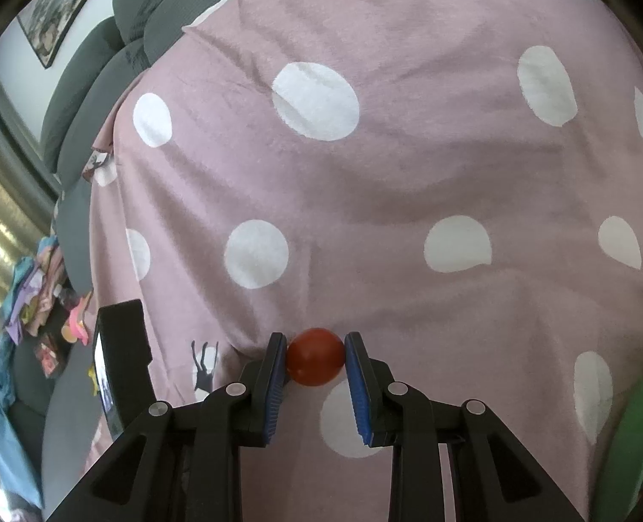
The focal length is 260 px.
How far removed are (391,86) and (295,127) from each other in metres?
0.084

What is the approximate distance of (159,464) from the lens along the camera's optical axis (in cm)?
4.1

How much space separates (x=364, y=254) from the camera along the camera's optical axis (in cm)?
24.7

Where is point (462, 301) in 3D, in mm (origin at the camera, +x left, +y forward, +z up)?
(-110, 183, -30)

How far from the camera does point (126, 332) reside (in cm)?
10.5

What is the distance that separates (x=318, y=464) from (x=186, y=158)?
0.315 meters

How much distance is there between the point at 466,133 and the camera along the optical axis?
16.6cm

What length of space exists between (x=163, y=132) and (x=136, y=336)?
227 mm

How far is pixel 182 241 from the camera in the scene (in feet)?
0.829

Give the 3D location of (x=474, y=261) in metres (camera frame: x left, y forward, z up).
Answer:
(-0.141, 0.215, 0.001)

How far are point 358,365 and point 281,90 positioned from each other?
0.200 m

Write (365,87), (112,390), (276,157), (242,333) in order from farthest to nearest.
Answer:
(242,333)
(276,157)
(365,87)
(112,390)

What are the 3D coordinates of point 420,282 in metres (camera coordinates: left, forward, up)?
(-0.083, 0.210, -0.017)

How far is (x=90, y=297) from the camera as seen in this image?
0.332m

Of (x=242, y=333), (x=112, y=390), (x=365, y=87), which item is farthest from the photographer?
(x=242, y=333)

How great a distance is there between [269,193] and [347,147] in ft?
0.296

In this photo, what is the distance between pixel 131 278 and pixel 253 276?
21.1 cm

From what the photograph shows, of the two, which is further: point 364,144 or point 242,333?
point 242,333

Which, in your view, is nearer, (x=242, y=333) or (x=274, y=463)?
(x=274, y=463)

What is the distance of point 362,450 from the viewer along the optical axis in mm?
161

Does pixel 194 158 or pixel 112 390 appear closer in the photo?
pixel 112 390

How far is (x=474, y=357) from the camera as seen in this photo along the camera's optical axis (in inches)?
6.42

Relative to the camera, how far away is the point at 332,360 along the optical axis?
4.29 inches
